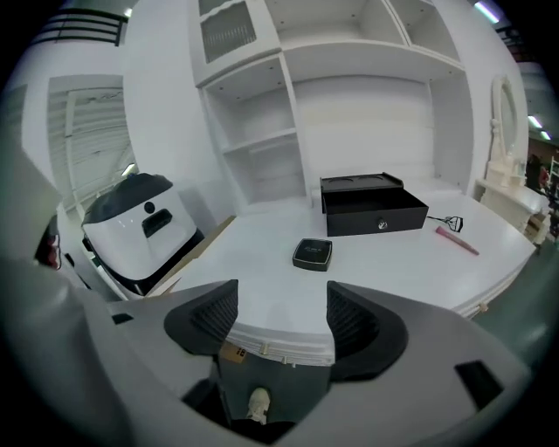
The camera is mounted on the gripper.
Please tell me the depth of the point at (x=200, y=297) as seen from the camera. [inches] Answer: 2.2in
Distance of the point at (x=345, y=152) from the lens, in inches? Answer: 20.4in
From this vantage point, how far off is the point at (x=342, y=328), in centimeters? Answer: 6.4cm
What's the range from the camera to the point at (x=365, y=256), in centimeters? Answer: 21.5cm
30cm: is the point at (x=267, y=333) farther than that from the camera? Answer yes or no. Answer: no
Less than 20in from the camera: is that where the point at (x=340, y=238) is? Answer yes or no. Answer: yes
